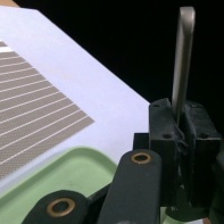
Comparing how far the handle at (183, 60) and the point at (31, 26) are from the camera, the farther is the point at (31, 26).
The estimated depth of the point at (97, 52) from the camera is 117.0 cm.
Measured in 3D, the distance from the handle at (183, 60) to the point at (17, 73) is 29.4 cm.
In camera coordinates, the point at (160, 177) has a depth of 6.5 cm.
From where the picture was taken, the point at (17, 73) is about 33.8 cm away.
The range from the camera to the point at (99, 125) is 34.2 cm.
